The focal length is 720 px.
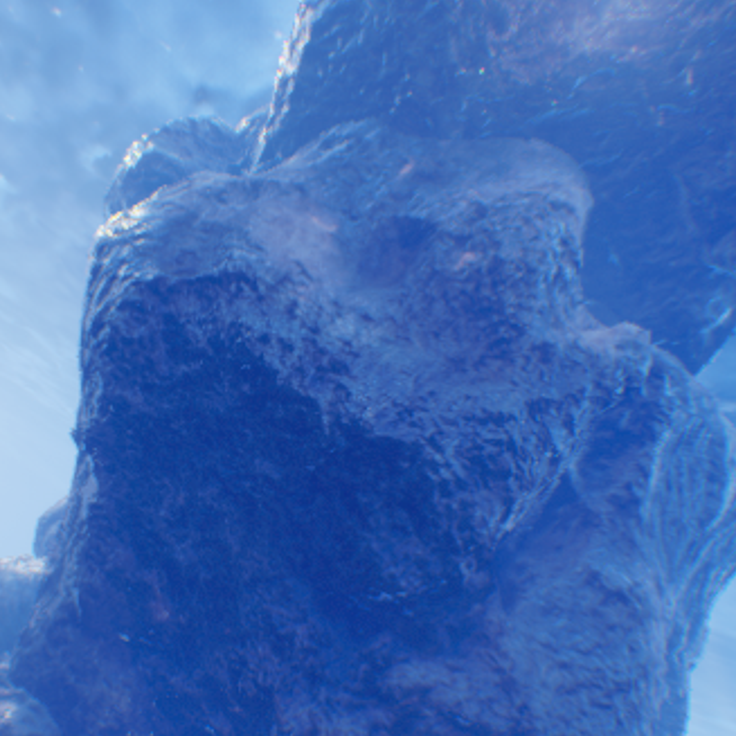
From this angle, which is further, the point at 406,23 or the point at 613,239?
the point at 613,239

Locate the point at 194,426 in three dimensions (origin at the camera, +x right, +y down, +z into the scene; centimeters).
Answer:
(-170, 57, 678)

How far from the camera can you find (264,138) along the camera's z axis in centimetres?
976

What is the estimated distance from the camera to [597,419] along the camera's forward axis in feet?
25.1

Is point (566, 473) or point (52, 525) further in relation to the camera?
point (52, 525)

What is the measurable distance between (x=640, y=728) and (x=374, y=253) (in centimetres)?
536

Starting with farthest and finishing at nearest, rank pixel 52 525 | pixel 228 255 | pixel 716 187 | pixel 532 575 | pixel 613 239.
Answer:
pixel 52 525 > pixel 613 239 > pixel 716 187 > pixel 532 575 > pixel 228 255

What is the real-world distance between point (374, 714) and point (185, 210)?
544 cm

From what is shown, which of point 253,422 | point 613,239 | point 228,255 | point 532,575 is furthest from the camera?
point 613,239

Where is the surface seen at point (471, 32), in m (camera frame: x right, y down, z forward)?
(0.91, -3.23, 7.66)

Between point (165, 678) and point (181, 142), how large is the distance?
7592 millimetres

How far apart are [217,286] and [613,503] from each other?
4687mm

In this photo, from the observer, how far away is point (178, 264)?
7.01 m

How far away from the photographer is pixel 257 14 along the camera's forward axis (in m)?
11.7

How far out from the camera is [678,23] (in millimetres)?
7290

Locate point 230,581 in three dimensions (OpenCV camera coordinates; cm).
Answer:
(-135, 209, 673)

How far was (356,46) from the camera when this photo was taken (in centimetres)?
847

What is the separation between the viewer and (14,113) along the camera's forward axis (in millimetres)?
17008

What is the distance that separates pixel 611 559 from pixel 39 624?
611 cm

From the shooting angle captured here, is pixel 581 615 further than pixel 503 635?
Yes

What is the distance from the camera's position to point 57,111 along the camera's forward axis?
16.2 metres

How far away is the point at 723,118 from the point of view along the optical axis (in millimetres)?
7883

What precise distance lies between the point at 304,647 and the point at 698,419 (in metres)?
5.43
